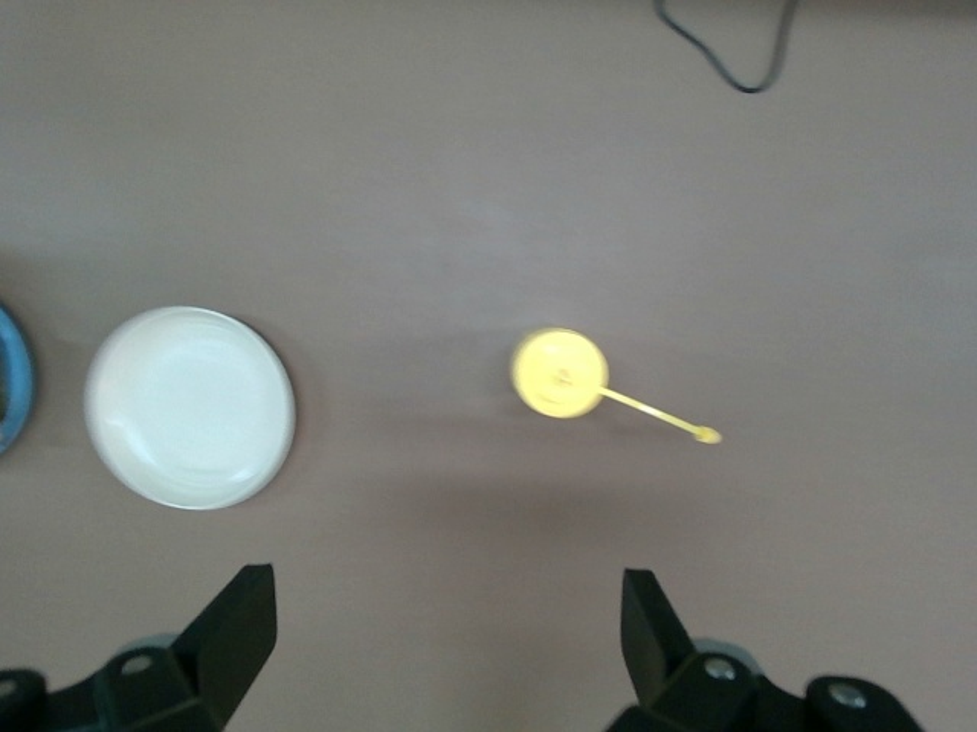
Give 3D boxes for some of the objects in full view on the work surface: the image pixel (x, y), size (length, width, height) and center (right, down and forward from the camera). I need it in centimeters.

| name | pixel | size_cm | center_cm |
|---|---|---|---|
| white plate | [188, 407] | [20.1, 19.4, 2.3] | [-29.2, 4.2, 58.4] |

